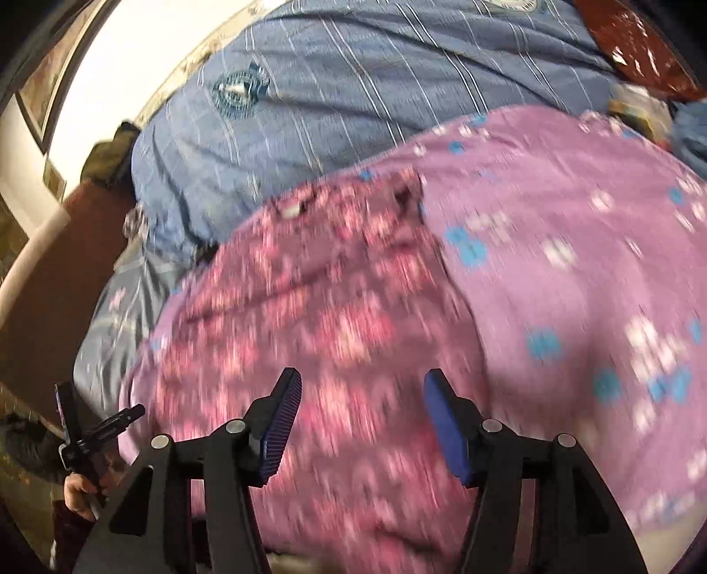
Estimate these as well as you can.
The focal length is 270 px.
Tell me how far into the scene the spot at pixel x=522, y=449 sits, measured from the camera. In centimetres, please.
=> Approx. 6.4 centimetres
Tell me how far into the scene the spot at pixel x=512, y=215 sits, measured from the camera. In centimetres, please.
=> Approx. 21.9 centimetres
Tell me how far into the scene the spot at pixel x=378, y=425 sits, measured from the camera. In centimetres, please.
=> Approx. 17.2 centimetres
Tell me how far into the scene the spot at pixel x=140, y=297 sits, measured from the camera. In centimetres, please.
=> Approx. 49.2 centimetres
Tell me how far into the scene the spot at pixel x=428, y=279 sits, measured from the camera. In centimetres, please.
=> Approx. 22.1 centimetres
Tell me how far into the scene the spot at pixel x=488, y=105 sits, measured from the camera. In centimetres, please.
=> Approx. 29.8 centimetres
